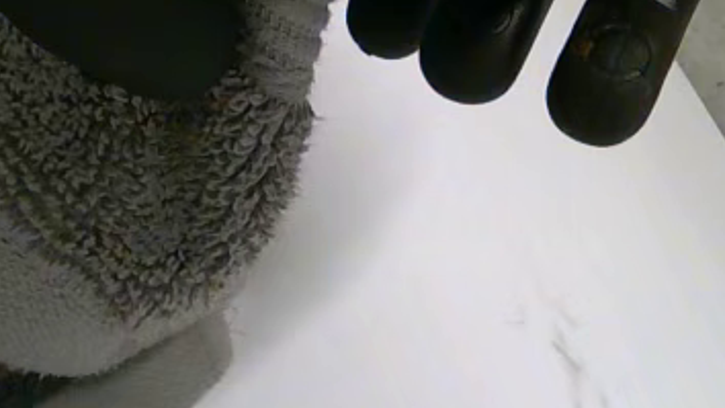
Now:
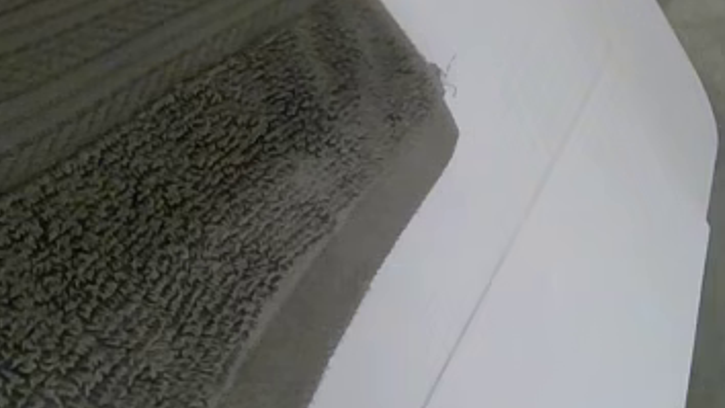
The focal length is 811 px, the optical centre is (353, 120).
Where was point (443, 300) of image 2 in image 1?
out of view
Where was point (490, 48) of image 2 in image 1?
[677, 382]
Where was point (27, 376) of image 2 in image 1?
out of view
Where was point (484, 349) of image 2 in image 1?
out of view
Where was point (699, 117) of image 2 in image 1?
out of view
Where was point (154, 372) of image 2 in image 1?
out of view
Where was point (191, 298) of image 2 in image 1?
out of view
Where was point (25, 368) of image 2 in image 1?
out of view
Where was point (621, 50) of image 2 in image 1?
out of view
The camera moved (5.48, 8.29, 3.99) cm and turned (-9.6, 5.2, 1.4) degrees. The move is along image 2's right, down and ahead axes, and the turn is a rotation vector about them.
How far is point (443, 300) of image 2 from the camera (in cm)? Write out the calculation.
Match in image 1: out of view, so can't triangulate
Estimated depth: about 25.1 cm
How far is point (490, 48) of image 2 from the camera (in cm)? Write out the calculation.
Match in image 1: (677, 382)
Lens distortion: small
Corrected for the turn = (677, 382) rotated by (9.6, -5.2, -1.4) degrees = (588, 226)
Parallax in y = 226 - 48 = 178 px
Pixels from centre = 226 - 120 = 106 px
Depth = (focal length * move down - pixels from centre * move ahead) / parallax = (811 * 8.29 - 106 * 3.99) / 178 = (6723.19 - 422.94) / 178 = 6300.25 / 178 = 35.4 cm
